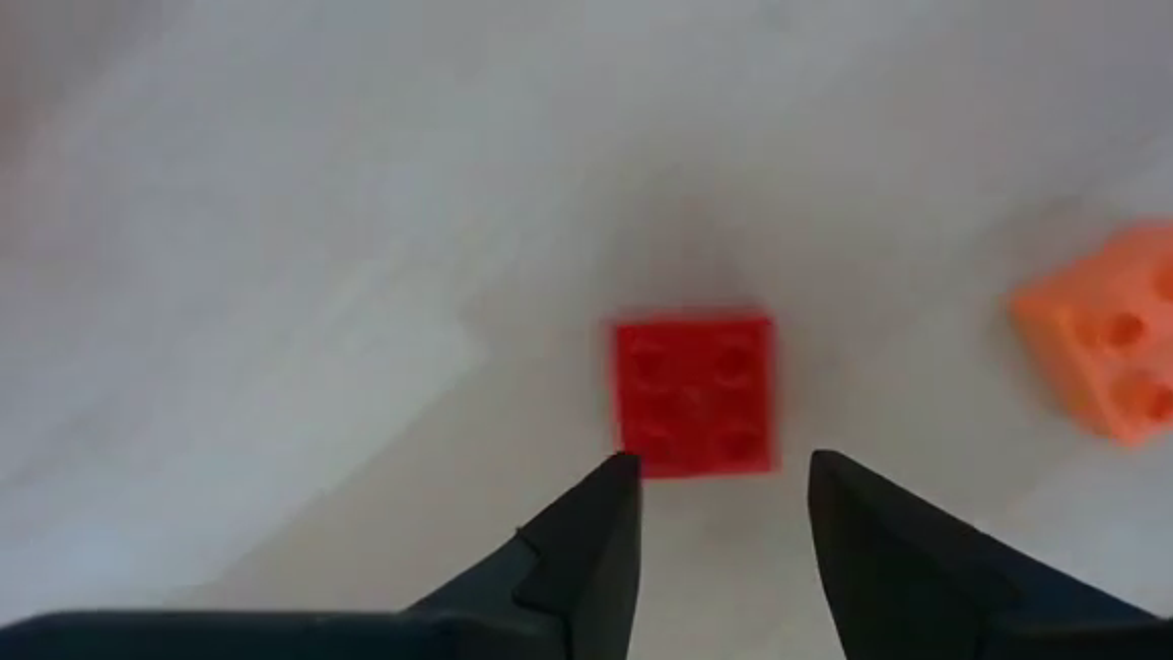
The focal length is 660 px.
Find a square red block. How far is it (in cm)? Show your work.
Location: (693, 392)
Edge pixels: (616, 396), (776, 389)
Size in pixels = sqrt((776 - 616)**2 + (396 - 389)**2) = 160 px
Actual size ~ 3.0 cm
Distance = focal length * actual size / size in pixels = 660 * 3.0 / 160 = 12.4 cm
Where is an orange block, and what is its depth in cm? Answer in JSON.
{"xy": [1143, 350], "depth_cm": 12.1}
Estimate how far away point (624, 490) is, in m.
0.089
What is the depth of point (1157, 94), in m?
0.127
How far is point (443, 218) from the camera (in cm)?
13.5
